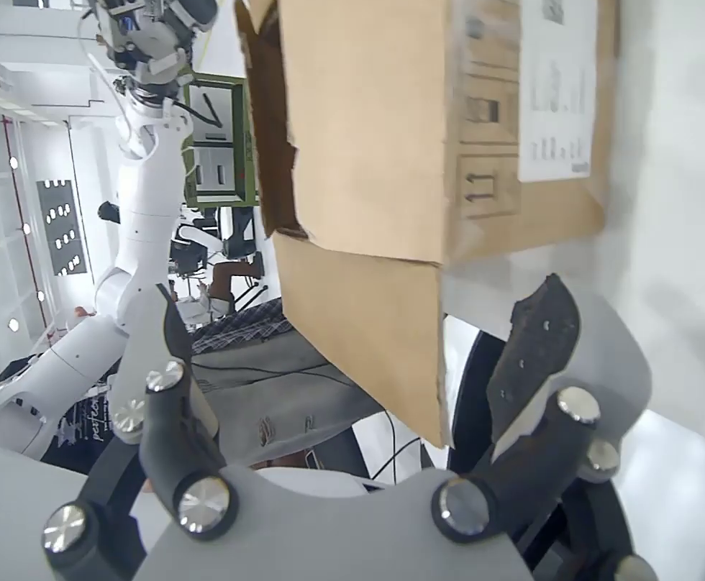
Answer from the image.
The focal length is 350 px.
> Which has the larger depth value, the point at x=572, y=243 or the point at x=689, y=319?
the point at x=572, y=243
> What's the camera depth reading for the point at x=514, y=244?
20.1 cm
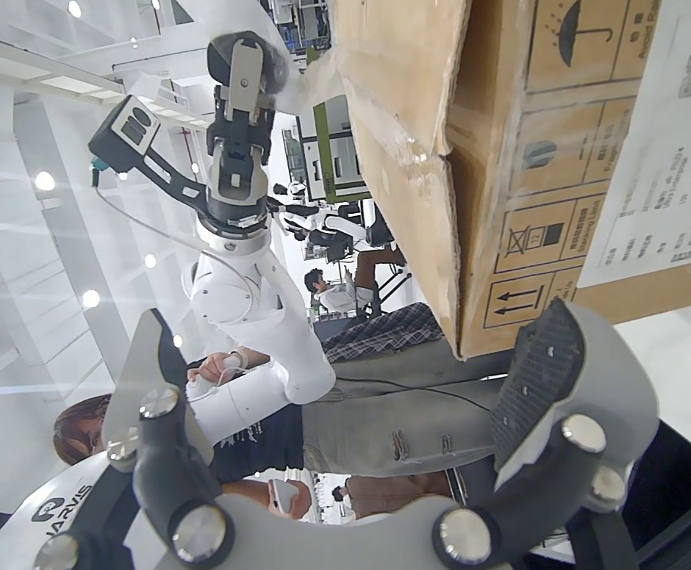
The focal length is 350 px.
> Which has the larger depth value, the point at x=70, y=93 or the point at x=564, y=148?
the point at x=70, y=93
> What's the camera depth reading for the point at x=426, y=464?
80.9 cm
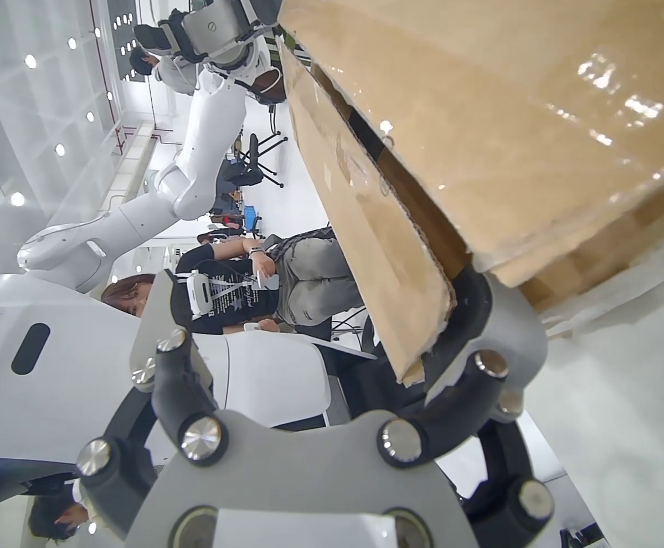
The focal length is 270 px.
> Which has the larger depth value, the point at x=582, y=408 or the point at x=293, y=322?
the point at x=293, y=322
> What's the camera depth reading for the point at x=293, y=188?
288.0 cm
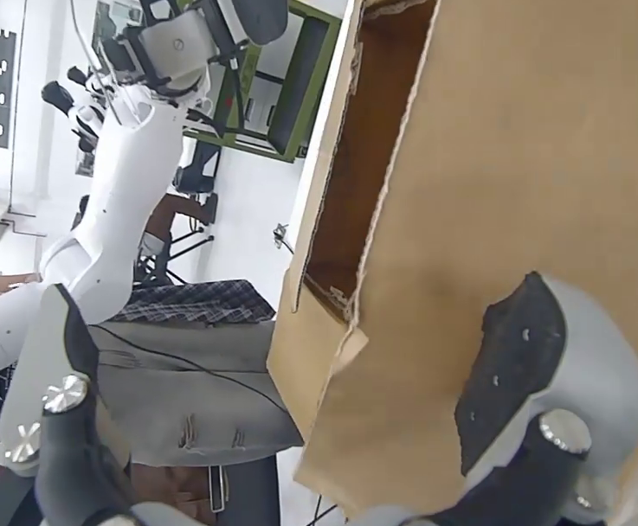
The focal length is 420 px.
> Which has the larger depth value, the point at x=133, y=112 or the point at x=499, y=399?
the point at x=133, y=112
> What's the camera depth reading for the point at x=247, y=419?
85.7 cm
